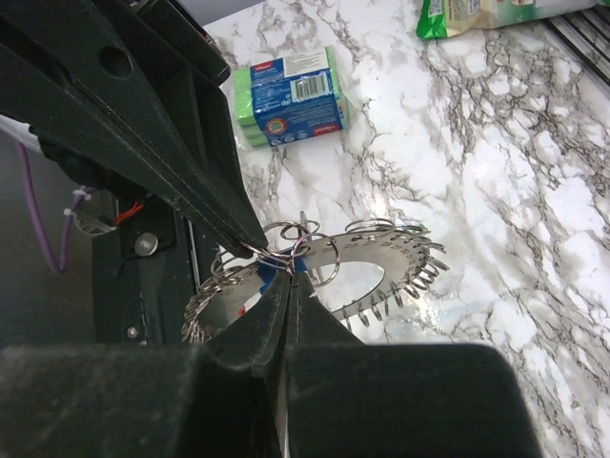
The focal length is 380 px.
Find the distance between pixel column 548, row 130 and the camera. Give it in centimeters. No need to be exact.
about 39 centimeters
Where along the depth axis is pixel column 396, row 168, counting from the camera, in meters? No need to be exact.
about 0.41 meters
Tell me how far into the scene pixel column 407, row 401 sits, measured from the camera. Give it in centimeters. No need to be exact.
about 3 centimeters
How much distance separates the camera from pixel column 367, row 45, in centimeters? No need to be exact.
about 49 centimeters
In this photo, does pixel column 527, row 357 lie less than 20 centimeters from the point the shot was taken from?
no
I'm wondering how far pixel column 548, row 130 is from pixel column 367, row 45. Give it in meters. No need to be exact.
about 0.24 meters
